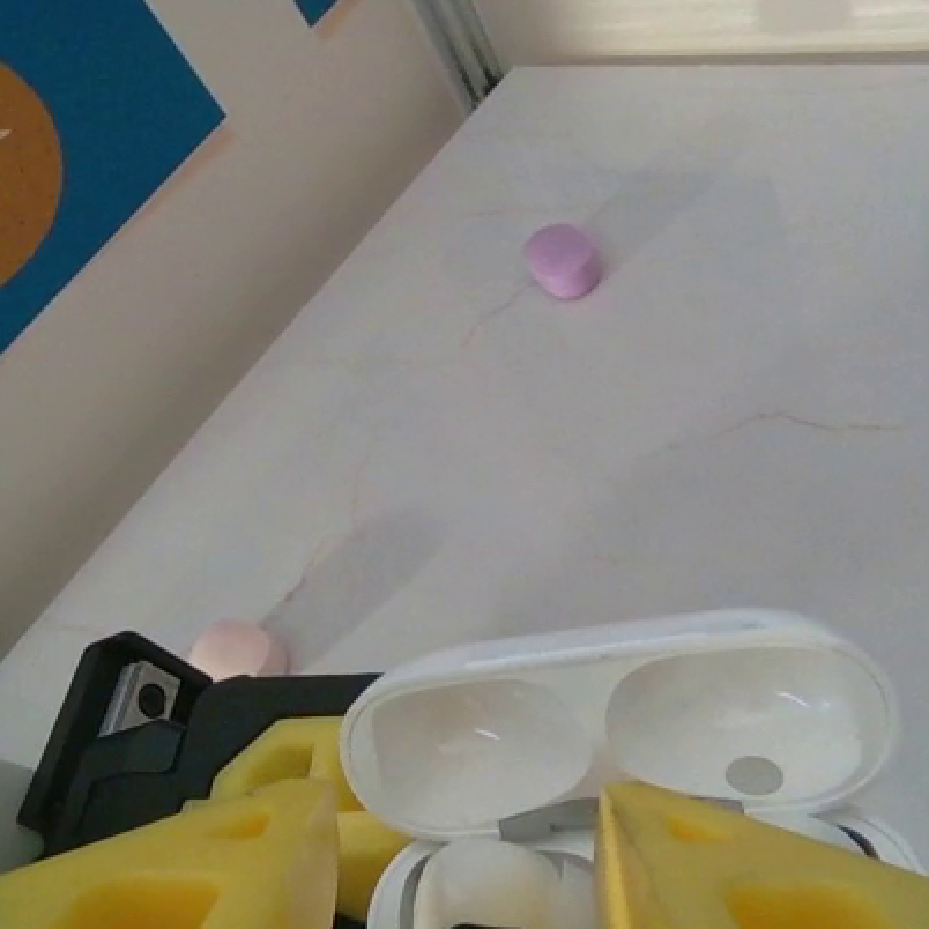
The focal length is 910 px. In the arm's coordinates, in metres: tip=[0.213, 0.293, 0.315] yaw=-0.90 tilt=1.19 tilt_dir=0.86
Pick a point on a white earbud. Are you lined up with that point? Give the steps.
White earbud: at (491, 916)
Spot straight below the gripper: (491, 841)
Error right in the image: about 0.000 m
Error up in the image: about -0.008 m
Image right, in the arm's axes = (cos(yaw), sin(yaw)) = (cos(-0.90), sin(-0.90)) = (0.622, -0.783)
Image up, in the arm's axes = (-sin(yaw), cos(yaw)) = (0.783, 0.622)
Move = error right * image right + error up * image up = 0.000 * (0.622, -0.783) + (-0.008) * (0.783, 0.622) = (-0.006, -0.005) m
Goal = tip + move = (0.213, 0.293) + (-0.006, -0.005) = (0.207, 0.288) m
Length of the move = sqrt((-0.006)^2 + (-0.005)^2) = 0.008 m
Lined up (within 0.02 m)? 0.008 < 0.02, so yes
